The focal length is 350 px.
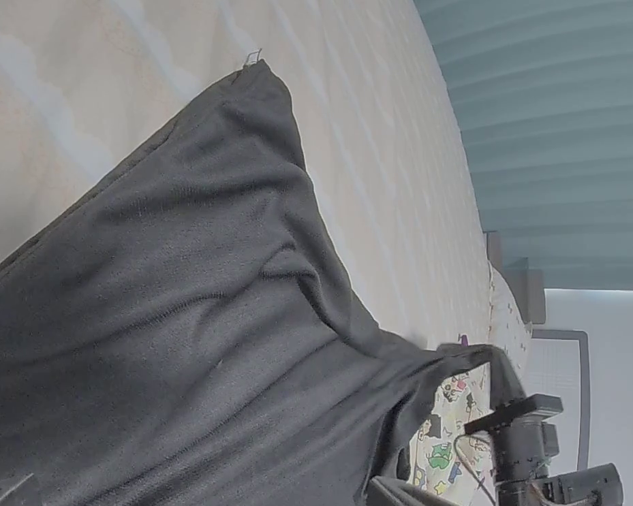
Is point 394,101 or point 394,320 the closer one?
point 394,320

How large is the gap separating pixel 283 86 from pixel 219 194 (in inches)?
4.31

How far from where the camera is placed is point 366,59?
44.9cm

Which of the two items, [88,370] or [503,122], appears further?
[503,122]

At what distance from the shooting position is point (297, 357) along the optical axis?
24.1 centimetres

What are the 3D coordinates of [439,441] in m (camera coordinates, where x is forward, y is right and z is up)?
(0.539, 0.217, -0.292)

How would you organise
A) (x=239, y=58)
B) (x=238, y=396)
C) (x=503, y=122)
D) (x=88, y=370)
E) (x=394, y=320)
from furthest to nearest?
1. (x=503, y=122)
2. (x=394, y=320)
3. (x=239, y=58)
4. (x=238, y=396)
5. (x=88, y=370)

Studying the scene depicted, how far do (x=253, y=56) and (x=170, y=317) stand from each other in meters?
0.192

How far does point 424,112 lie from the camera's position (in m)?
0.710

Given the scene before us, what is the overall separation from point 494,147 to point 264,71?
156.4 cm

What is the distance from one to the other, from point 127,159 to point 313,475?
25.6 centimetres

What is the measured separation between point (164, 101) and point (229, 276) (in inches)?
3.91

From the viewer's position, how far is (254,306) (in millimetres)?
206

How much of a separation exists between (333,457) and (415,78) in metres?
0.687

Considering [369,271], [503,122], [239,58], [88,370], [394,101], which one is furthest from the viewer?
[503,122]

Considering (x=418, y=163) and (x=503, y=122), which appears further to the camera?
(x=503, y=122)

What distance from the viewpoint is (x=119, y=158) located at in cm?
14.1

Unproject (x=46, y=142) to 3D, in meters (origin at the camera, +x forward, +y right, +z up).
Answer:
(0.112, -0.101, 0.049)

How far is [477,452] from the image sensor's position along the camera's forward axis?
55.8 centimetres

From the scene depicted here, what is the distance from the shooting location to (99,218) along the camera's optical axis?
124 millimetres

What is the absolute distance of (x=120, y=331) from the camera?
0.127m

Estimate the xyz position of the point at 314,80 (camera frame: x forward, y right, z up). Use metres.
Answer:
(0.314, 0.005, 0.154)

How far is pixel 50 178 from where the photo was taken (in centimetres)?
11.2
